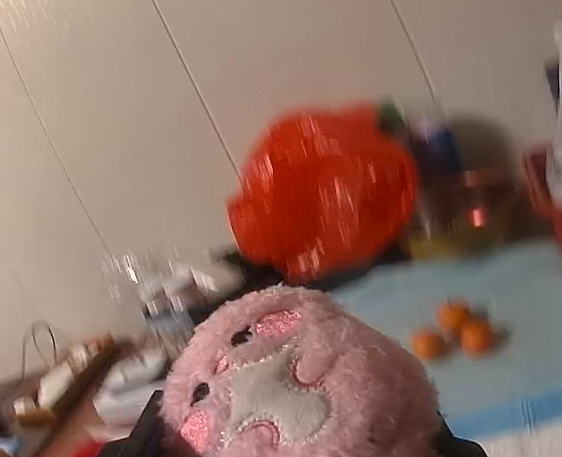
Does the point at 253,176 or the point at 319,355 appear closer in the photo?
the point at 319,355

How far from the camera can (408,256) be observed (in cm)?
56.9

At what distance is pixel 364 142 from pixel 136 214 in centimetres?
58.3

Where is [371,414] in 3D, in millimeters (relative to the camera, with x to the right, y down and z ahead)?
(18, 36, 82)

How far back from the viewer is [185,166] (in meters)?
0.89

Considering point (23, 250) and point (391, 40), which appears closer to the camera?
point (391, 40)

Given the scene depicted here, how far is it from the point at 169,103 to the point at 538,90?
0.68 meters

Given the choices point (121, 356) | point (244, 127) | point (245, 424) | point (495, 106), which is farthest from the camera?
point (121, 356)

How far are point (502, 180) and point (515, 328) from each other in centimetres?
25.6

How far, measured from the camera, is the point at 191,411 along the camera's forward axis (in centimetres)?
9.4

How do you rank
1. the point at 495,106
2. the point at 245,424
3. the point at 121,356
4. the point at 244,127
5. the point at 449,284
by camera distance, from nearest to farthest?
the point at 245,424 < the point at 449,284 < the point at 495,106 < the point at 244,127 < the point at 121,356

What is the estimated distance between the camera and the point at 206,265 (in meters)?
0.79

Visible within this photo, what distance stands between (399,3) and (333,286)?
1.596 feet

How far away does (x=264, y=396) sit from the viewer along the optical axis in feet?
0.30

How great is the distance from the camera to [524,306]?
43.0 centimetres

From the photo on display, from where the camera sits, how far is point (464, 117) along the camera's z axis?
72.4cm

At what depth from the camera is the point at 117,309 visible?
1.09 metres

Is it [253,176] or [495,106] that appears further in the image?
[495,106]

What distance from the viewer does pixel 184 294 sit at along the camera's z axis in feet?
2.28

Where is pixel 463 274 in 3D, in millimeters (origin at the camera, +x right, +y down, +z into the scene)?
(223, 53, 522)

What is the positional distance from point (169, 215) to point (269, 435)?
89.4 centimetres

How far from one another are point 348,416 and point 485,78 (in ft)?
2.47

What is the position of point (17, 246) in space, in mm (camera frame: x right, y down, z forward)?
(-727, 31, 1099)
